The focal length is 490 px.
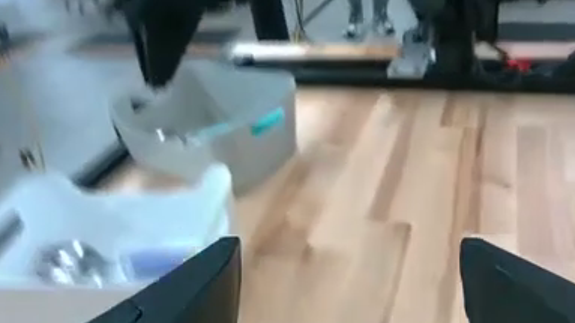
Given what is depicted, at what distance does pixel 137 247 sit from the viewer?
0.45 meters

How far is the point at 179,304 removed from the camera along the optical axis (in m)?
0.07

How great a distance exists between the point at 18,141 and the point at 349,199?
8.971ft

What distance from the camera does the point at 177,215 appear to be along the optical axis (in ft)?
1.42

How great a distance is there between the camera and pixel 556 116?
0.54 m

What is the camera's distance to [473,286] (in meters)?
0.10

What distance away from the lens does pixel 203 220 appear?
42.8 cm

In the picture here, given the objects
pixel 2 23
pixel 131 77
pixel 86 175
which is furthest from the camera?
pixel 2 23

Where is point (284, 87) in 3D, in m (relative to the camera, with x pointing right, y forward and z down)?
(-0.003, 0.554, -0.083)

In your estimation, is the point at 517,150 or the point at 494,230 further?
the point at 517,150

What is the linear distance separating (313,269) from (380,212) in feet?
0.30

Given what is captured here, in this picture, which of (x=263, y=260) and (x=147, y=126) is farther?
(x=147, y=126)

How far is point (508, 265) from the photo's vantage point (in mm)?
87

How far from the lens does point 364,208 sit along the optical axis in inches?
18.06

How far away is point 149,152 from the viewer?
55.2cm

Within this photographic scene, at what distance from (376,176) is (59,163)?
229.2cm

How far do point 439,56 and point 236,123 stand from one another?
0.31 meters

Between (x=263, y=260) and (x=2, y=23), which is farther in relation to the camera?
(x=2, y=23)

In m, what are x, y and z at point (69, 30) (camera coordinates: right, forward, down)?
(-1.953, 4.465, -1.173)

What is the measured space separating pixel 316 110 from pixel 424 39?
0.735 feet

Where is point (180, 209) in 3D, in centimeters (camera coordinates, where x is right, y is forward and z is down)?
(-9.3, 43.0, 4.2)

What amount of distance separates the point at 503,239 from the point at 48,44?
4567 mm

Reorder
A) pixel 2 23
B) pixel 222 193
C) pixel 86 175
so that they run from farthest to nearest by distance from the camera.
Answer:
pixel 2 23
pixel 86 175
pixel 222 193
